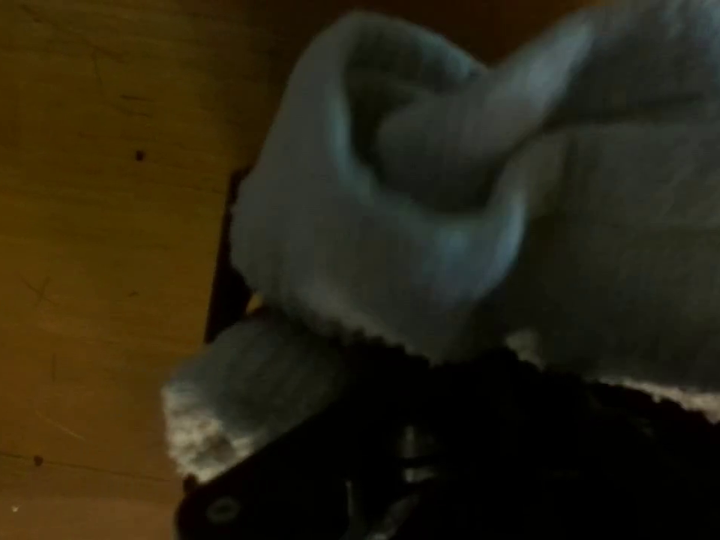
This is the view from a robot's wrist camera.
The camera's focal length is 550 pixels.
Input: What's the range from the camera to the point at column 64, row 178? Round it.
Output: approx. 25 centimetres
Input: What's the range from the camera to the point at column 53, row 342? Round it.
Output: approx. 28 centimetres
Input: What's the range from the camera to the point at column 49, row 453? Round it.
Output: approx. 29 centimetres
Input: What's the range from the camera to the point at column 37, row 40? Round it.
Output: approx. 24 centimetres
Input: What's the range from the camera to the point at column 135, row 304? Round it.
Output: approx. 27 centimetres
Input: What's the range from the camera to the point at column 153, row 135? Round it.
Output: approx. 25 centimetres
